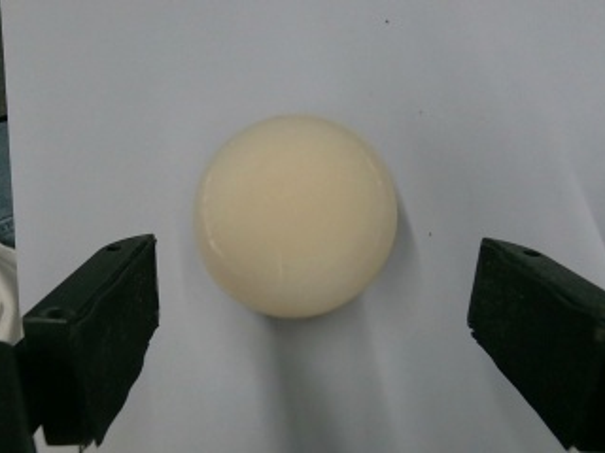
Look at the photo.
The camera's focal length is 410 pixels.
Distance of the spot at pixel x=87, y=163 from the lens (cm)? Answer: 16.5 centimeters or so.
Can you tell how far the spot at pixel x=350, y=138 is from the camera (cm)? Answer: I'd estimate 13.1 centimeters.
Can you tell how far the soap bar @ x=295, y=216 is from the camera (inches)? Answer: The depth is 4.7 inches.
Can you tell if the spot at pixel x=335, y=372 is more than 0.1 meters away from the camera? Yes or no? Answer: yes
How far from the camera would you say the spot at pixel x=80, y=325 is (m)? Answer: Close to 0.062 meters.
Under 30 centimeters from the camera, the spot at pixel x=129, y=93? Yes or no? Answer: yes
